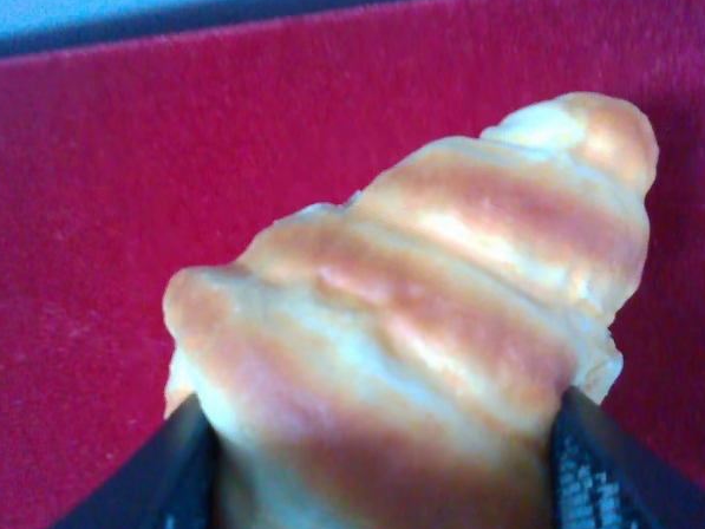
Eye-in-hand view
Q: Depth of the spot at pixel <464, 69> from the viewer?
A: 19.0 centimetres
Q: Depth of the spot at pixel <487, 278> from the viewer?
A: 10.2 centimetres
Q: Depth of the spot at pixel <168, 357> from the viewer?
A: 20.2 centimetres
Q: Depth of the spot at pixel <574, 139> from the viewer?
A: 11.8 centimetres
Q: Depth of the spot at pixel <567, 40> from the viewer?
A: 18.9 centimetres
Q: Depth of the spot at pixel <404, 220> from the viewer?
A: 10.7 centimetres
